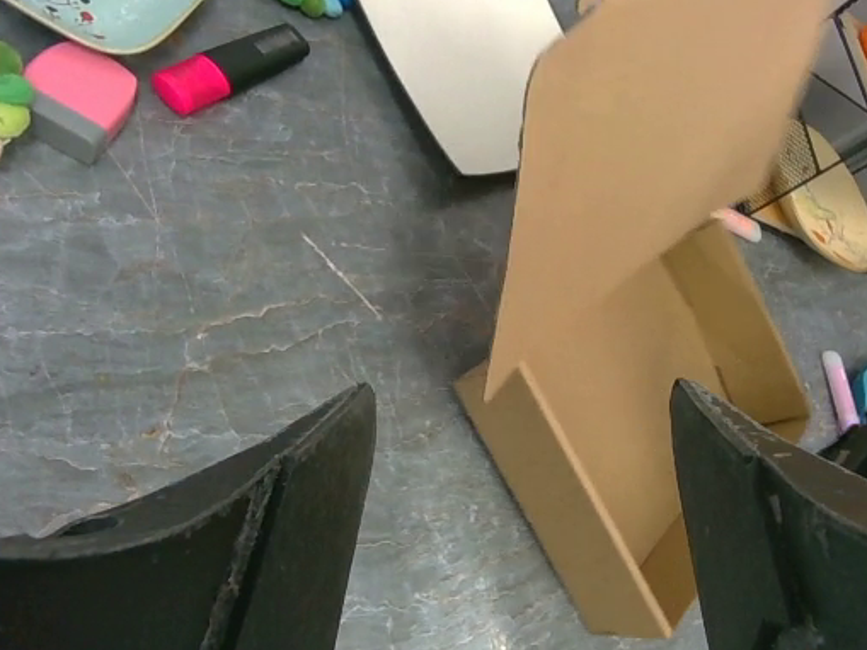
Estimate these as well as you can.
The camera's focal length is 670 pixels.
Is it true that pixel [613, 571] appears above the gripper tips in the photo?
No.
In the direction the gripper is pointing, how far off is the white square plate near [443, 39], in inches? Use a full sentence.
The fingertips would come level with the white square plate near [443, 39] after a forward move of 15.7in.
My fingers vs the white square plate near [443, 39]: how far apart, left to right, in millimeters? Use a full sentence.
The sideways correction needed to align the end effector with the white square plate near [443, 39] is 62mm to the left.
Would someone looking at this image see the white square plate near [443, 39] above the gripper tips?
Yes.
